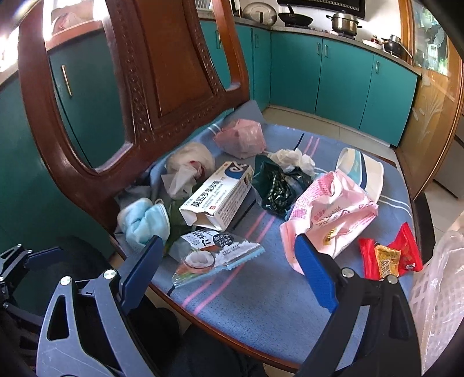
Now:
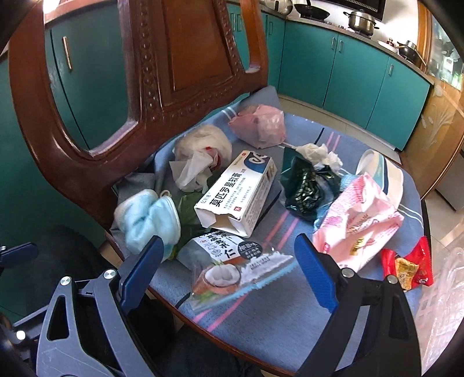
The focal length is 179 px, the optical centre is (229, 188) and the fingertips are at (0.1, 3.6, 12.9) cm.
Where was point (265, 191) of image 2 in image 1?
[242, 194]
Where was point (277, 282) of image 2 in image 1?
[246, 265]
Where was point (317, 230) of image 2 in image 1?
[286, 222]
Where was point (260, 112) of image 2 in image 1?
[240, 126]
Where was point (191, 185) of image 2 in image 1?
[180, 194]
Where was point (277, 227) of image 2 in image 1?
[256, 224]
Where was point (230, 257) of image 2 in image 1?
[206, 245]
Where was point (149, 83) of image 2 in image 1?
[139, 111]
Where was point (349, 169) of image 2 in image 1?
[327, 169]
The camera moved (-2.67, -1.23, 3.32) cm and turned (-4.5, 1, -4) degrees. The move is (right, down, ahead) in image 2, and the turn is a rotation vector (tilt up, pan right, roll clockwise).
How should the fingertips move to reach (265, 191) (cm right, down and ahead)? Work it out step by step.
In image 1: (242, 194)
Lens distortion: small
With the camera's turn undone = (242, 194) rotated by (4.5, -1, 4) degrees = (239, 181)
Disparity in x = 239 − 265 = -26 px
Pixels from centre = 239 − 229 = 10 px
Depth = (focal length × move right − pixels from centre × move ahead) / disparity = (179 × (-2.67) − 10 × 3.32) / (-26) = (-477.93 − 33.2) / (-26) = -511.13 / (-26) = 19.7 cm
Right of the camera = (x − centre x) × depth / focal length = (265 − 229) × 19.7 / 179 = 4.0 cm
Down from the camera = (y − centre y) × depth / focal length = (191 − 188) × 19.7 / 179 = 0.3 cm
Offset = (right, down, depth) − fingertips = (4.0, 0.3, 19.7) − (0.1, 3.6, 12.9) = (3.9, -3.3, 6.8) cm
Between the fingers? no
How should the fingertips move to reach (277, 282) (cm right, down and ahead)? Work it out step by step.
In image 1: (246, 265)
Lens distortion: too large to triangulate
Depth by eye ≈ 14.8 cm
Right of the camera ≈ 4.5 cm
Down from the camera ≈ 8.9 cm
Offset = (right, down, depth) − fingertips = (4.5, 8.9, 14.8) − (0.1, 3.6, 12.9) = (4.4, 5.3, 1.9) cm
Between the fingers? no
